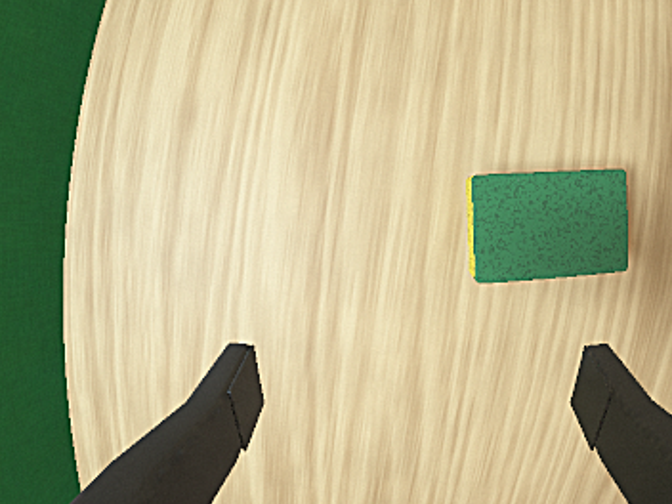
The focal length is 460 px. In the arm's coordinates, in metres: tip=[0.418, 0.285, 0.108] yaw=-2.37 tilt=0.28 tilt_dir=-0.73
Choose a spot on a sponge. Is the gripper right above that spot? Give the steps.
Sponge: at (546, 224)
Spot straight below the gripper: (415, 262)
Offset right in the image ~ 0.077 m
Offset up in the image ~ 0.027 m
Image right, in the arm's axes = (cos(yaw), sin(yaw)) = (cos(-2.37), sin(-2.37)) = (-0.717, -0.697)
Image up, in the arm's axes = (-sin(yaw), cos(yaw)) = (0.697, -0.717)
Move = offset right * image right + offset up * image up = 0.077 * (-0.717, -0.697) + 0.027 * (0.697, -0.717) = (-0.036, -0.073) m
Goal = tip + move = (0.418, 0.285) + (-0.036, -0.073) = (0.382, 0.212) m
Length of the move = sqrt((-0.036)**2 + (-0.073)**2) = 0.081 m
Lined up (within 0.02 m)? 0.081 >= 0.02, so no
